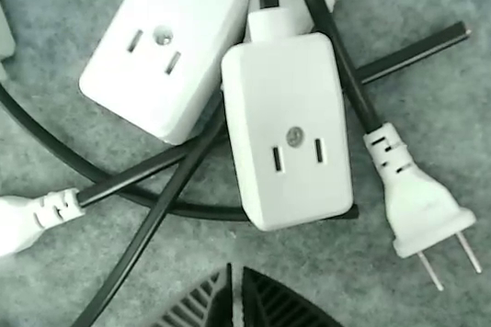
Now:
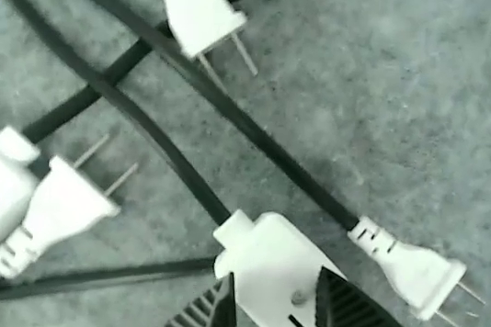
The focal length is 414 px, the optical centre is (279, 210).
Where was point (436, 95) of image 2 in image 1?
out of view
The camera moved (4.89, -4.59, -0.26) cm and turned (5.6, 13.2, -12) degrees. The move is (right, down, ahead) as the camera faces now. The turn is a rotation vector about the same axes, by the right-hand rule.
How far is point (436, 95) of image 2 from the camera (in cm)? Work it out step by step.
In image 1: out of view, so can't triangulate
Estimated depth ≈ 15.0 cm
